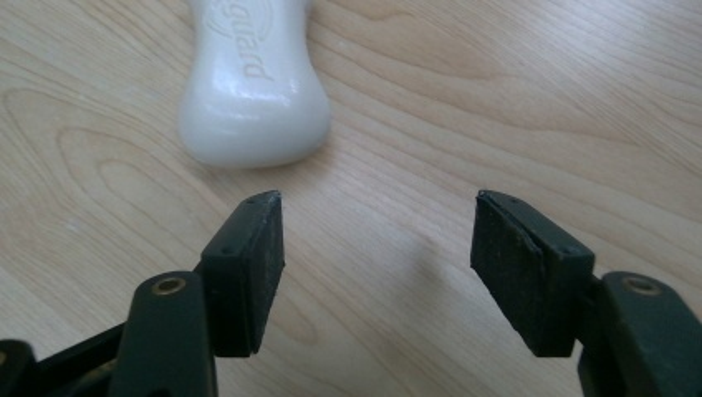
Nearer to camera: point x=515, y=239, or point x=260, y=364? Answer in a sentence. -> Point x=515, y=239 is closer to the camera.
Less than 30 cm from the camera: is that where point x=562, y=179 is? Return a boolean. -> True
Identify the one closer to the camera: point x=340, y=225 or point x=509, y=78. Tell me briefly. -> Closer: point x=340, y=225
